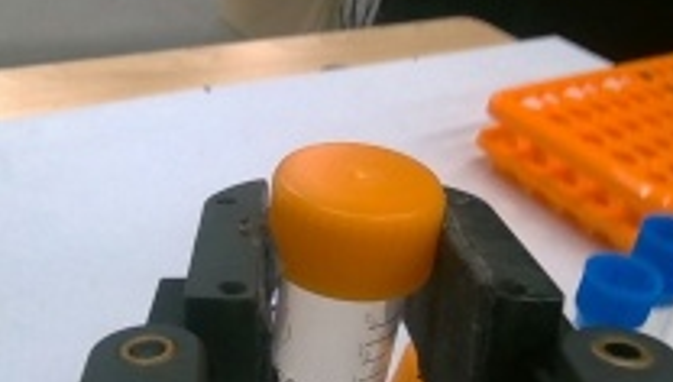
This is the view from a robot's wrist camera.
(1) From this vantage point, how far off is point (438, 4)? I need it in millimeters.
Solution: 1583 mm
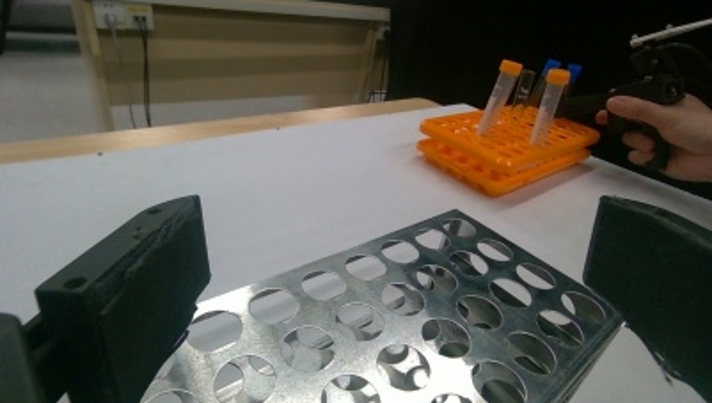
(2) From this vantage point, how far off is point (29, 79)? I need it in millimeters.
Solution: 2490 mm
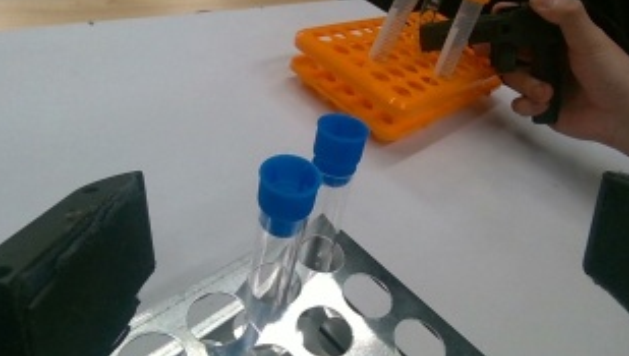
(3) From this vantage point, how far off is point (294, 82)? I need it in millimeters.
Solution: 411 mm
